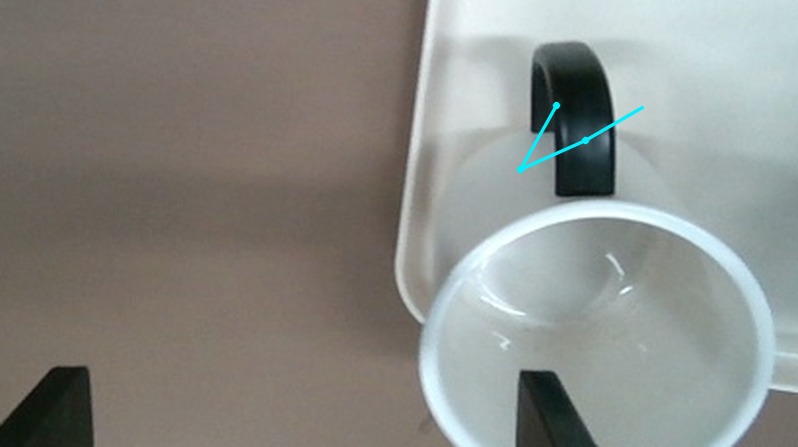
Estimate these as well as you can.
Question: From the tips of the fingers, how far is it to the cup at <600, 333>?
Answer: 6.5 inches

